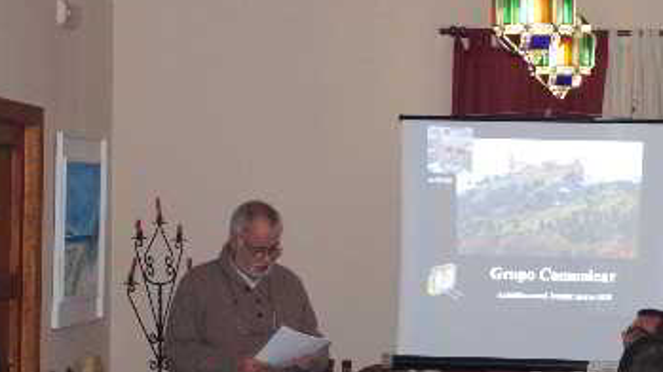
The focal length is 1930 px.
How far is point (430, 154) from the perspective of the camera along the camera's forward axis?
10435mm

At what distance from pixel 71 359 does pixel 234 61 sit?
6.56ft

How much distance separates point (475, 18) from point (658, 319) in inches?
130

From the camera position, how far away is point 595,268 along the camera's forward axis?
34.2 ft

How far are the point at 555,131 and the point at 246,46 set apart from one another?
185 cm

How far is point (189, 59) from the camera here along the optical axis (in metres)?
11.0

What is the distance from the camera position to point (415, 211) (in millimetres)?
10449

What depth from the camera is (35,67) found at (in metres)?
9.53

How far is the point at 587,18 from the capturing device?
1074cm

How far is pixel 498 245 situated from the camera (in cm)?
1048

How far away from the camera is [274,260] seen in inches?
328

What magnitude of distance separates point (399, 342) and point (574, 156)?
1387 millimetres

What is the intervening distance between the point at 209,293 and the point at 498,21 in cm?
179

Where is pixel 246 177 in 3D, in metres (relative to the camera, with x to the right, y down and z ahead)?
(-0.48, -0.05, 10.93)

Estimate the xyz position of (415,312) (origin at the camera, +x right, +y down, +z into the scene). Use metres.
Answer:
(0.45, 0.68, 10.41)

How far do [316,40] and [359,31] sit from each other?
25cm

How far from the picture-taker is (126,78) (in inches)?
434

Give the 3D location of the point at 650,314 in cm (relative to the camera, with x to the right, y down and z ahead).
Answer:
(133, 53, 798)
